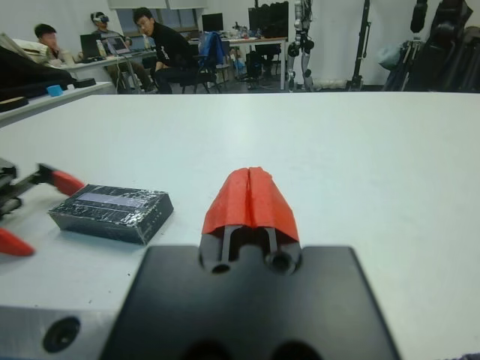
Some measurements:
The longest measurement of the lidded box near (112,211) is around 0.122 m.
